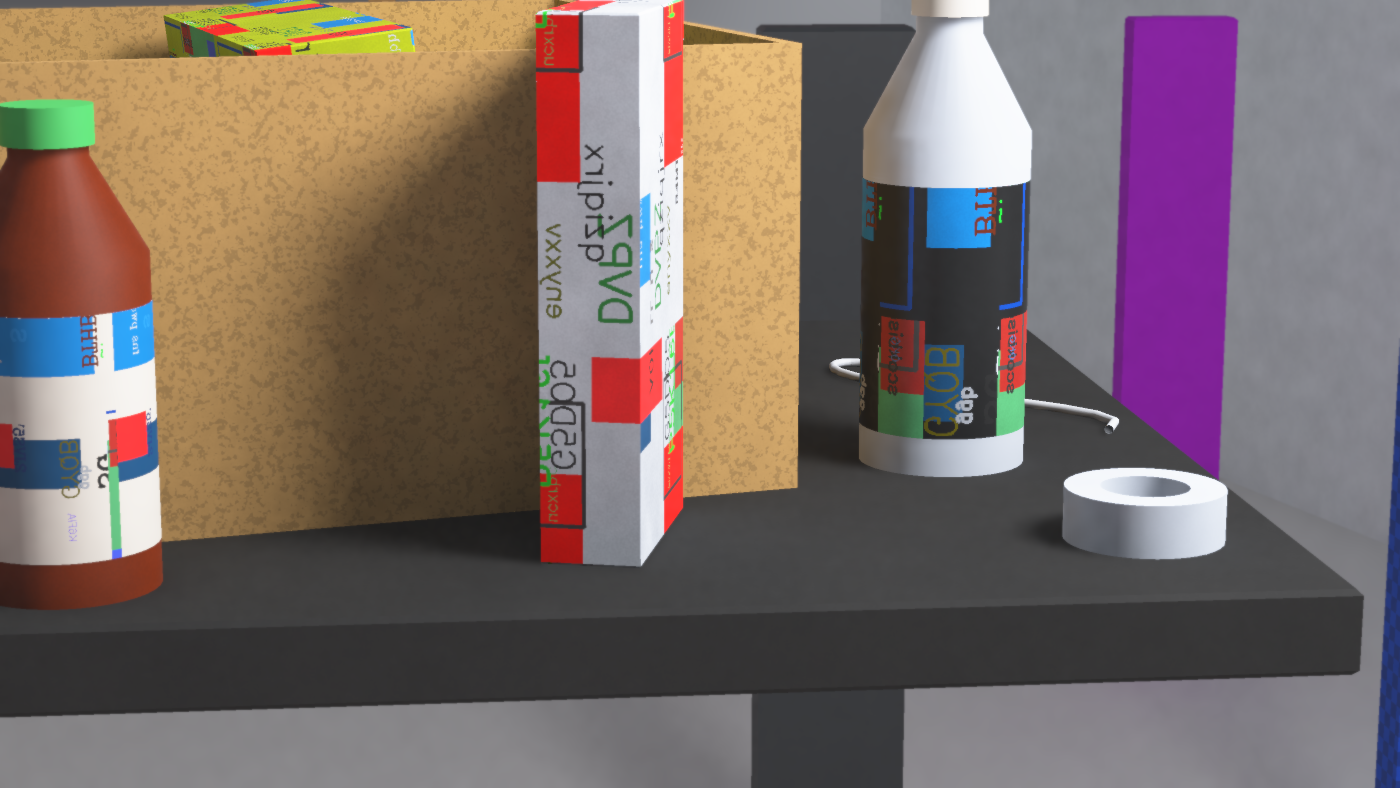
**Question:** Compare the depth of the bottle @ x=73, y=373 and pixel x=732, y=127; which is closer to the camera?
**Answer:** the bottle @ x=73, y=373

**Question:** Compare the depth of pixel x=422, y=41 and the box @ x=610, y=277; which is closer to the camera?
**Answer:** the box @ x=610, y=277

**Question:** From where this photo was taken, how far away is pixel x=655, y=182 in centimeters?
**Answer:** 92.3 cm

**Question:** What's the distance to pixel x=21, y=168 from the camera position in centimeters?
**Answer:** 85.9 cm

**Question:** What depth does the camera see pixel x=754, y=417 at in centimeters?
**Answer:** 102.5 cm

